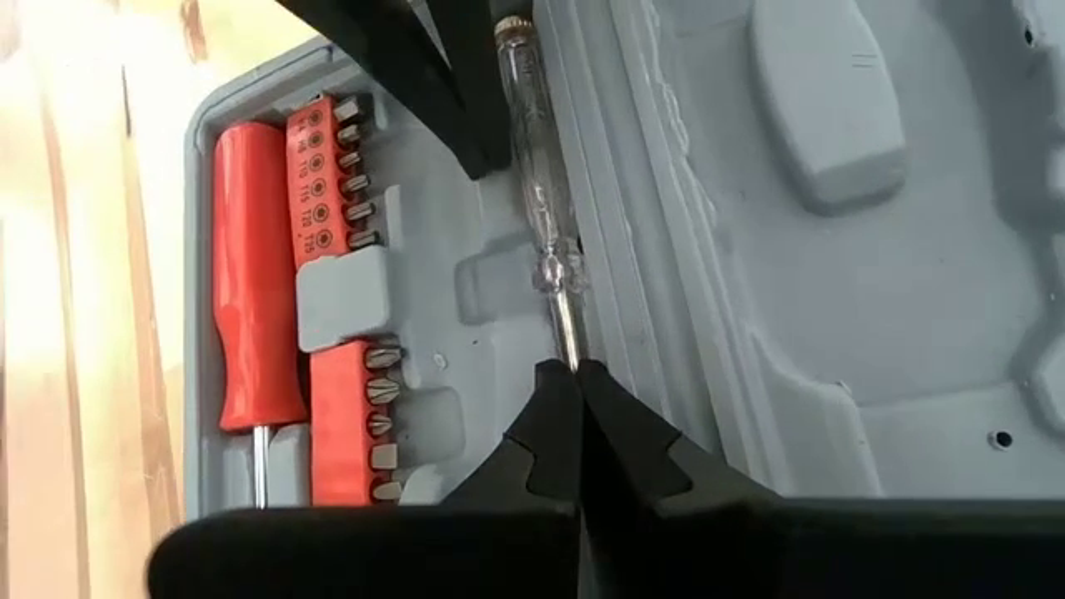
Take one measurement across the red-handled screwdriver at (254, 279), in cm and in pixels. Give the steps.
Physical size ≈ 10.7 cm
Endpoints: (246, 123), (267, 490)
Apparent size = √((267 - 246)² + (490 - 123)²) = 368 px
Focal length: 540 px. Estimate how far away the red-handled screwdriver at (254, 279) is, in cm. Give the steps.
Distance from the camera = focal length · physical size / apparent size = 540 · 10.7 / 368 = 15.7 cm
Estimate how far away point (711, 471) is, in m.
0.065
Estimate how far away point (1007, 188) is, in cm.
11.1
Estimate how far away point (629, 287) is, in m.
0.119
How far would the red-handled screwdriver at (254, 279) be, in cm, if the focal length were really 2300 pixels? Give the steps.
Distance from the camera = focal length · physical size / apparent size = 2300 · 10.7 / 368 = 66.9 cm
